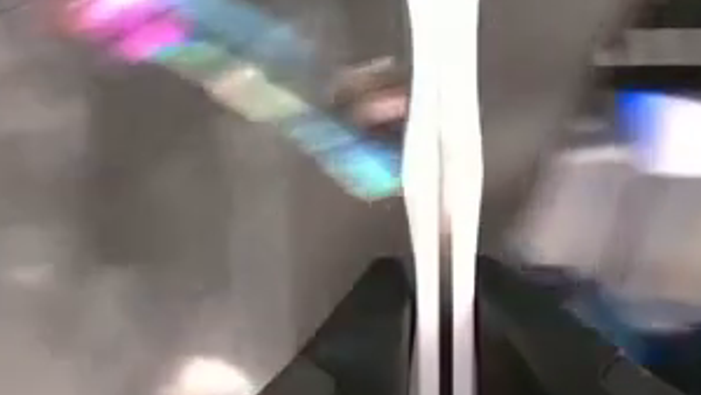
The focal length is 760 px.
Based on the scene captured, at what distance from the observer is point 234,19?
269 mm

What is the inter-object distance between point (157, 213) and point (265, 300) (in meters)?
0.06

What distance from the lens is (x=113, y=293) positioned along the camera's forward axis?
0.24m

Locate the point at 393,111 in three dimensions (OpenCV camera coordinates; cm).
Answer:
(1.9, -3.8, 33.3)

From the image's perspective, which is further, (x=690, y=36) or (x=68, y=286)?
(x=690, y=36)

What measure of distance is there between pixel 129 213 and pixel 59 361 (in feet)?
0.16

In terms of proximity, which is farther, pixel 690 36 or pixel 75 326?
pixel 690 36

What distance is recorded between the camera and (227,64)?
26.9cm

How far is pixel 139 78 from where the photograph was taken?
24.4cm

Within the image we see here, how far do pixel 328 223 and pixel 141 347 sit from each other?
0.09 m

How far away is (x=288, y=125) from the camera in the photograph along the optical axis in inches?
11.49

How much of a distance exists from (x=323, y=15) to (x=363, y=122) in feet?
0.16

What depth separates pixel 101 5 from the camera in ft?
0.76

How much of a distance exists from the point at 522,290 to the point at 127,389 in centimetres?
19.2

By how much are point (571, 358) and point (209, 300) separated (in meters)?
0.21

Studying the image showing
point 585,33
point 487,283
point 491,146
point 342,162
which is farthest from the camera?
point 585,33

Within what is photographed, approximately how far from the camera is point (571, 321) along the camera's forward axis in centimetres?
8.3

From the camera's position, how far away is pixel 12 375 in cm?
22.1

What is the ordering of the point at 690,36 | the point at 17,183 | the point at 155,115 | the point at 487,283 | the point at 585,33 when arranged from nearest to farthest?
the point at 487,283 → the point at 17,183 → the point at 155,115 → the point at 585,33 → the point at 690,36

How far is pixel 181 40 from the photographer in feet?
0.83

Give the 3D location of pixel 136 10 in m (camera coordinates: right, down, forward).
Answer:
(-0.069, -0.060, 0.241)

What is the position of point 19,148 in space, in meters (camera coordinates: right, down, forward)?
(-0.095, -0.014, 0.217)

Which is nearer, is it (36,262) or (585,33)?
(36,262)
